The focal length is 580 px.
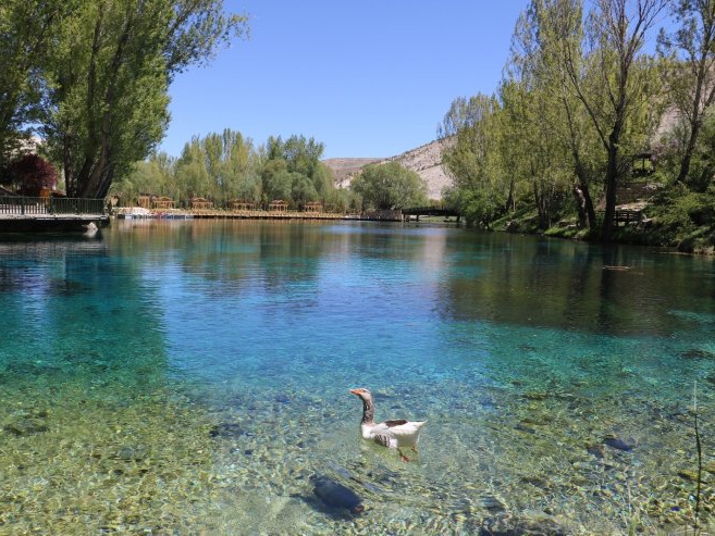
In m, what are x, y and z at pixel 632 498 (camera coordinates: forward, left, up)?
(5.65, -2.65, -2.22)

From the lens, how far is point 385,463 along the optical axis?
249 inches

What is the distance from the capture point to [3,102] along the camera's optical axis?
32669 mm

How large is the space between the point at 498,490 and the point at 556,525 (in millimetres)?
709

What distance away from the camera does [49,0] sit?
30.4 m

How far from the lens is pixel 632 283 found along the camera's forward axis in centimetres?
2161

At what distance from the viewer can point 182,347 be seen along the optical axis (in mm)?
11138

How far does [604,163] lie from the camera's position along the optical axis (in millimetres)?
48636

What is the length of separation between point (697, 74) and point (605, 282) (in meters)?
26.1

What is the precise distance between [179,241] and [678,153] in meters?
38.1

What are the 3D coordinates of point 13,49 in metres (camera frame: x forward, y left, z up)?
(30.32, 18.17, 11.55)

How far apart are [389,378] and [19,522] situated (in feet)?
18.6

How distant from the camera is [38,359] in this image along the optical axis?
10032 mm

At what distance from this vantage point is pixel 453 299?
17890 millimetres

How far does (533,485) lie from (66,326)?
34.9 ft

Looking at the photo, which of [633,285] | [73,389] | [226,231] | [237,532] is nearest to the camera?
[237,532]

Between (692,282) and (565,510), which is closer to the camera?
(565,510)

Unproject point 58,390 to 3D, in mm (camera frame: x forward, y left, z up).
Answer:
(8322, 4333, -1781)

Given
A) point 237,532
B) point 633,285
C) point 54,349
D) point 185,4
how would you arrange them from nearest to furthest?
point 237,532
point 54,349
point 633,285
point 185,4

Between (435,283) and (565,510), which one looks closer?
(565,510)

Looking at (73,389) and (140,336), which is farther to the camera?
(140,336)

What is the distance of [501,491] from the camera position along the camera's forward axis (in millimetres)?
5752

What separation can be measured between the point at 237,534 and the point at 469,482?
2384 mm
